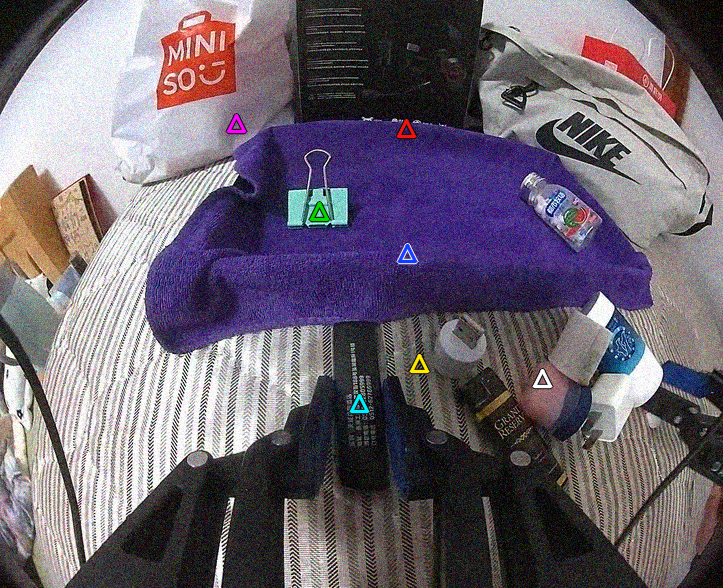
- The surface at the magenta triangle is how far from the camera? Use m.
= 0.221
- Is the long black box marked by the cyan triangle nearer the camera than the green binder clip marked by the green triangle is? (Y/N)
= Y
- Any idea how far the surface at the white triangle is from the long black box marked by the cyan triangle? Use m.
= 0.090
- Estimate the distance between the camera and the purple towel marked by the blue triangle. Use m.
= 0.123
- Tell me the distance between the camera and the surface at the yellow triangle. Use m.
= 0.134
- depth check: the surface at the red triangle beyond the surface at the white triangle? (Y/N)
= Y
